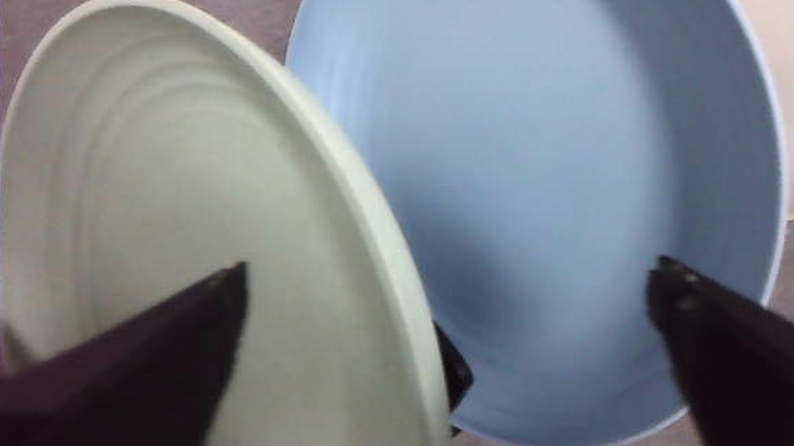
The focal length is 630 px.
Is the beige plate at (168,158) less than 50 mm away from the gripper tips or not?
no

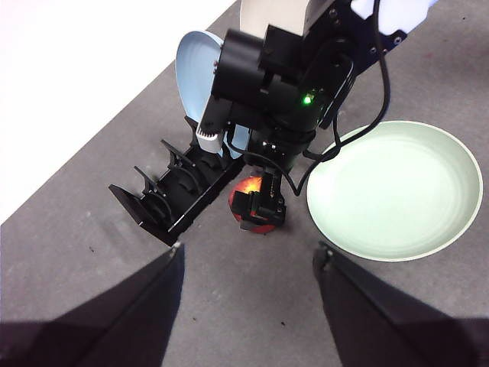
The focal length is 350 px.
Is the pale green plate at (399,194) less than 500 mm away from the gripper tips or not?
yes

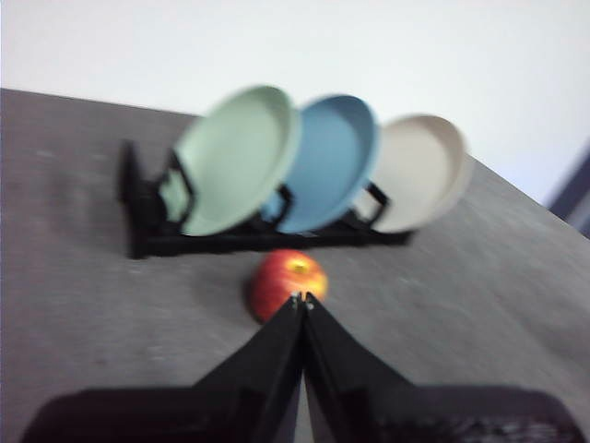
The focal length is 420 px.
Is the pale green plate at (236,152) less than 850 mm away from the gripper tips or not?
yes

